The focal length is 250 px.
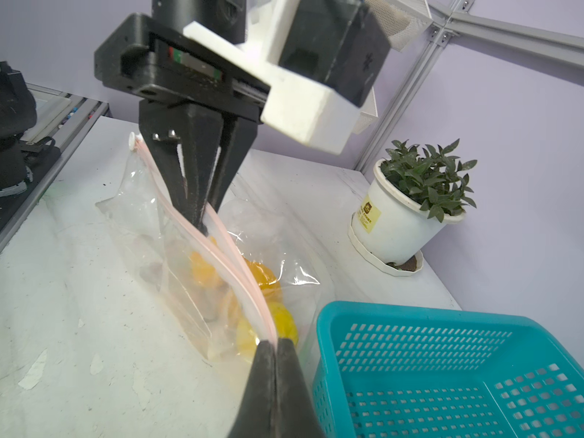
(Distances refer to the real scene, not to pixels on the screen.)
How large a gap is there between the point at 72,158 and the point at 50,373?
330 millimetres

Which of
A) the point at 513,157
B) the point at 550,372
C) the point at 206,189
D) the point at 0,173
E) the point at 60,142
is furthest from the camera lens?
the point at 513,157

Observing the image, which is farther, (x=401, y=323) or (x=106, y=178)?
(x=106, y=178)

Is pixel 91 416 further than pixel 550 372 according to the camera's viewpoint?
No

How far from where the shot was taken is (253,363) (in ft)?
0.264

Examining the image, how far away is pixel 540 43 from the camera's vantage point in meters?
0.453

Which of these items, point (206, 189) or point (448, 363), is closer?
point (206, 189)

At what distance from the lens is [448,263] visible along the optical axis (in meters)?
0.572

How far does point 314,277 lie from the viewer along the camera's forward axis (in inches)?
16.27

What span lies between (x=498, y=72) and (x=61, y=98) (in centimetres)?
91.7

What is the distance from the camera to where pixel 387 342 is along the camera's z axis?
296 millimetres

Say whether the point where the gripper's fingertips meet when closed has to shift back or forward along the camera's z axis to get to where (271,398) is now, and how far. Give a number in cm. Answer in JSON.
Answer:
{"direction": "back", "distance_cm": 2.8}

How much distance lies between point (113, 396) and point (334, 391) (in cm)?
20.0

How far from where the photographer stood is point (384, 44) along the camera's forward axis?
0.093m

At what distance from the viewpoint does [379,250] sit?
485 millimetres

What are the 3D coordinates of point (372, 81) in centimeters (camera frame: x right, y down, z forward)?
(3.1, -5.1, 9.9)

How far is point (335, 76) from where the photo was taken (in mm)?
83

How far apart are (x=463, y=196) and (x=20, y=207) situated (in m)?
0.626

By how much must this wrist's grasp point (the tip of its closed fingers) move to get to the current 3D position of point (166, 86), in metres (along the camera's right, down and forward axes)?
(-0.053, -0.108, 0.016)

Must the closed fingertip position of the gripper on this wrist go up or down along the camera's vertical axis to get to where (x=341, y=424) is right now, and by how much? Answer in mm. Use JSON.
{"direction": "down", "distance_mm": 87}

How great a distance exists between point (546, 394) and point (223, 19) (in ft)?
1.703

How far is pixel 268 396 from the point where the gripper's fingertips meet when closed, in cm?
2.9

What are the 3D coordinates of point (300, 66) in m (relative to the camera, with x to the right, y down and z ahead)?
(0.003, -0.051, 0.088)

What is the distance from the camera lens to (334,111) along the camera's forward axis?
0.300 ft

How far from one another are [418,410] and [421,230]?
242mm

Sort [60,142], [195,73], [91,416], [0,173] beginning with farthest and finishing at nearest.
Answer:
[60,142], [0,173], [91,416], [195,73]

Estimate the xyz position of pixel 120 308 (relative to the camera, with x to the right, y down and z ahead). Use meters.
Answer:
(-0.196, 0.095, 0.266)
